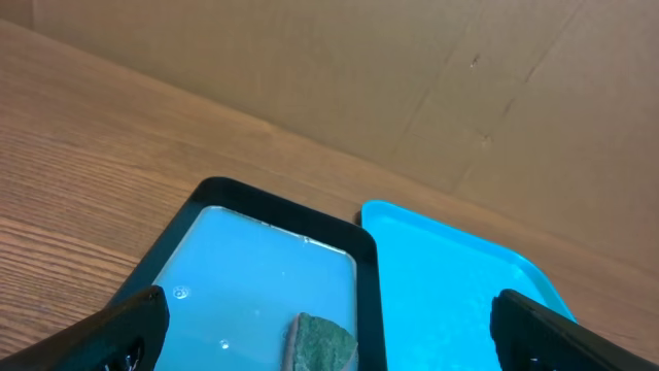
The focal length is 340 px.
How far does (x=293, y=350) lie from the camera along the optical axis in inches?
9.31

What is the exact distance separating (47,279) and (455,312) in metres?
0.369

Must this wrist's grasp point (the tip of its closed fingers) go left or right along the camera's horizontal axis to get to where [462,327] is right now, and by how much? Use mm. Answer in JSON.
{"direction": "right", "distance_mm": 141}

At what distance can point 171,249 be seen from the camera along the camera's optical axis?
0.918 feet

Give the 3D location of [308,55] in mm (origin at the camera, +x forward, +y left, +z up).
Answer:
(547, 36, 215)

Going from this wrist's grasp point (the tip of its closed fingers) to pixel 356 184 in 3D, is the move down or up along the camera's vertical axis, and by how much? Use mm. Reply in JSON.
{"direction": "up", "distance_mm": 36}

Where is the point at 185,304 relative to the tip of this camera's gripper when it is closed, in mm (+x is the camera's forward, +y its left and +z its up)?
(155, 108, -55)

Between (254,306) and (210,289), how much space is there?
38mm

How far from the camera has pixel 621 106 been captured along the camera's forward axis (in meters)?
0.572

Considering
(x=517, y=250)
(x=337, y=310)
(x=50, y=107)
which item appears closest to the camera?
(x=337, y=310)

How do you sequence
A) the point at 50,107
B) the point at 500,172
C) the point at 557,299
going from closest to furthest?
1. the point at 50,107
2. the point at 557,299
3. the point at 500,172

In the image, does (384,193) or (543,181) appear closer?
(384,193)

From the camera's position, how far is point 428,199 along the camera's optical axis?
59.7 cm

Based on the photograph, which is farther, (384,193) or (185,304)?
(384,193)

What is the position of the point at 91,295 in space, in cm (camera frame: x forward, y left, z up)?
(23.5, 17.0, -7.7)

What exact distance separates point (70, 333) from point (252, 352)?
19.7 cm

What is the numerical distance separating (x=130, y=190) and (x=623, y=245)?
0.921 meters

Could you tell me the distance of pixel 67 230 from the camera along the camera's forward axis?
0.881 feet

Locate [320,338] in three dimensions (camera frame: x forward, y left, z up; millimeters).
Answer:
(245, 7, -112)

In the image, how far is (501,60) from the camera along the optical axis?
21.34 inches

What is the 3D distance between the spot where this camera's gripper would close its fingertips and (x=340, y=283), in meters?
0.242

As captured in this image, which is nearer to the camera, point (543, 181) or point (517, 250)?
point (517, 250)

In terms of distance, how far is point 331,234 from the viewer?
1.185ft

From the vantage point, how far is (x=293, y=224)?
358mm

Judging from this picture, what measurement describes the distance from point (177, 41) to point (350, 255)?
449 millimetres

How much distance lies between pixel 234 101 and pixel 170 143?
0.193 meters

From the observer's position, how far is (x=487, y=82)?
22.02 inches
